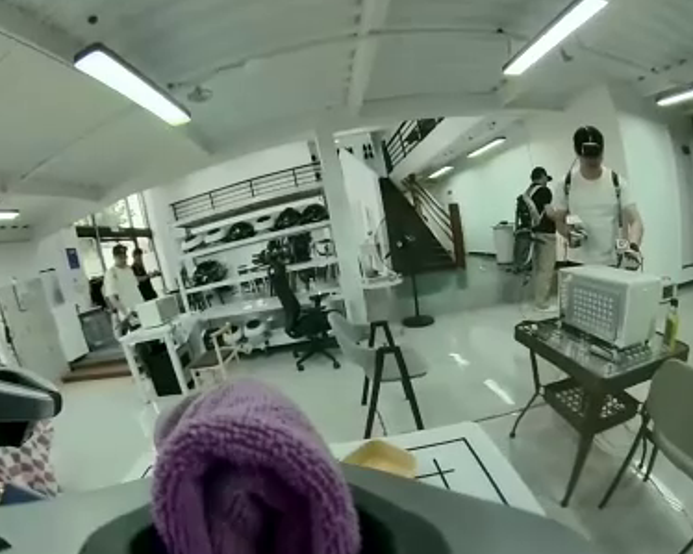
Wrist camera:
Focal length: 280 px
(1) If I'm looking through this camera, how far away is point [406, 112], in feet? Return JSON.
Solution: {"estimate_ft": 12.6}
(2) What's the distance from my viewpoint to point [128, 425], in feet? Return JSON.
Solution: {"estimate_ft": 6.4}
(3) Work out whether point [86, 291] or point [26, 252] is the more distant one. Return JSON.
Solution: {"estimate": "point [86, 291]"}
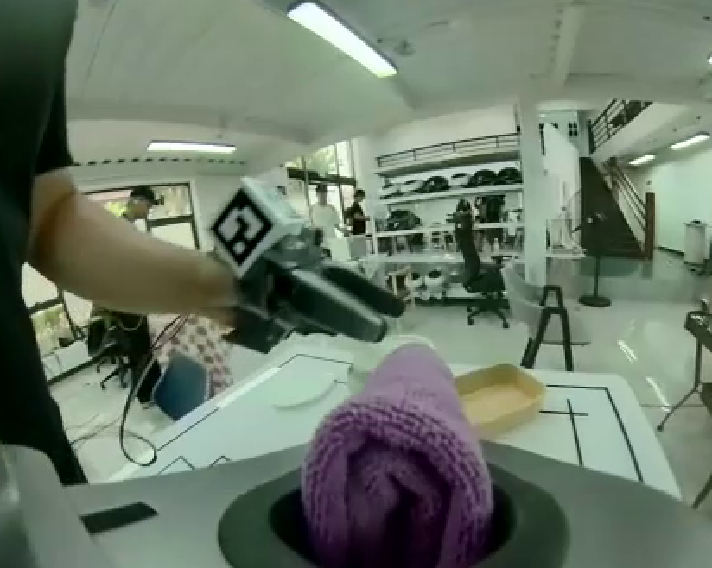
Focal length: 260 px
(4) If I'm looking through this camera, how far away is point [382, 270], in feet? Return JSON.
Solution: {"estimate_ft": 12.0}
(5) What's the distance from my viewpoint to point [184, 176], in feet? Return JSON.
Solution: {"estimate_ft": 15.1}
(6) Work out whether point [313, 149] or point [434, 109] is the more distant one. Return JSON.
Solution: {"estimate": "point [313, 149]"}
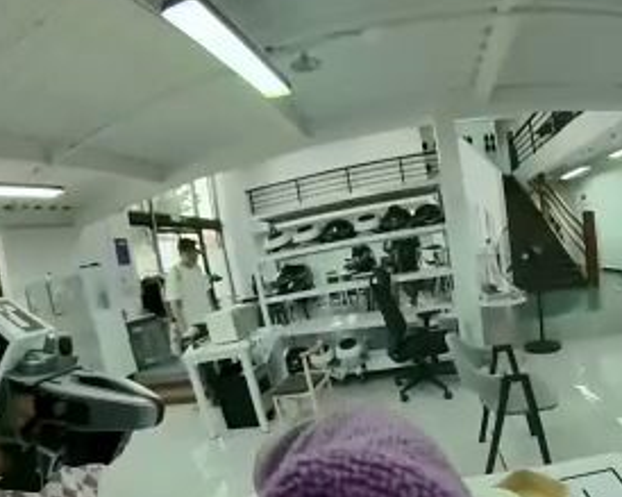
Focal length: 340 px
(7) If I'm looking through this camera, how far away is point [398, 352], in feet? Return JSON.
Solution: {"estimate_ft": 9.7}
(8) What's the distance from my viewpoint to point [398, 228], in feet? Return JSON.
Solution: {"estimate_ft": 11.4}
